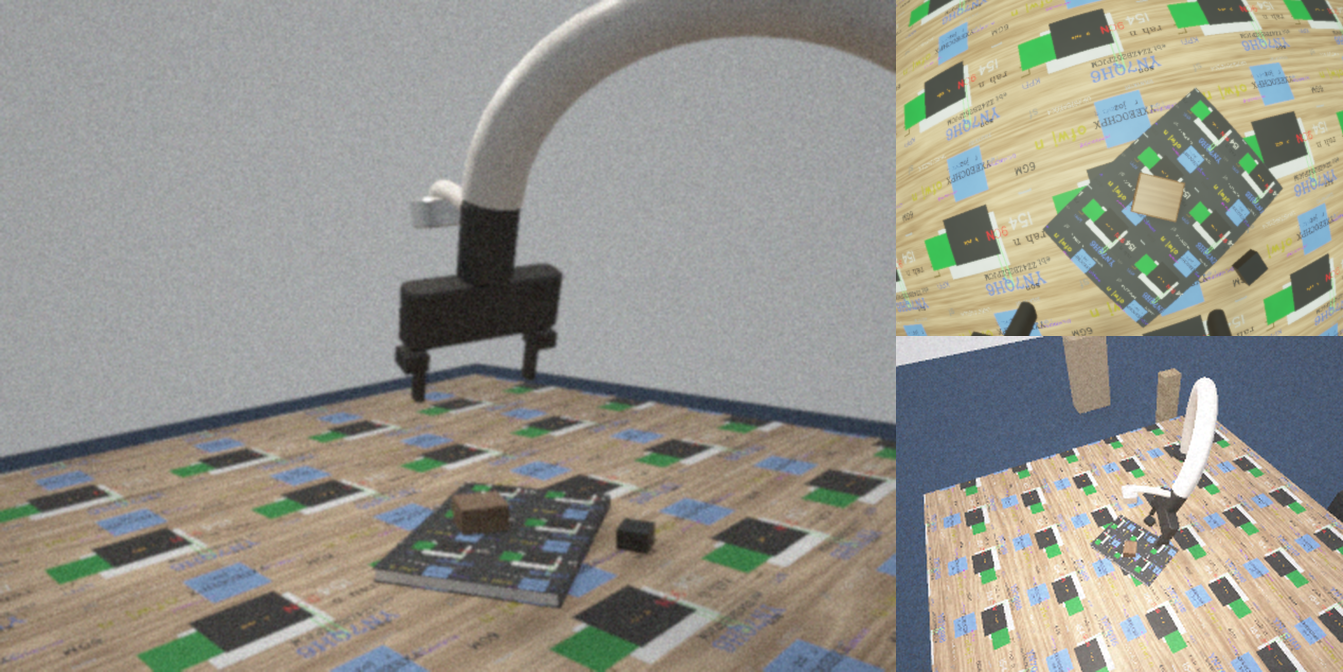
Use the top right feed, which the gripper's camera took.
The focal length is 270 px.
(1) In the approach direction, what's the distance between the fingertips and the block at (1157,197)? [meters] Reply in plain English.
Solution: The block at (1157,197): 0.13 meters.
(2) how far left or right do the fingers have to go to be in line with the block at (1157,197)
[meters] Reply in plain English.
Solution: 0.02 meters to the right, roughly.
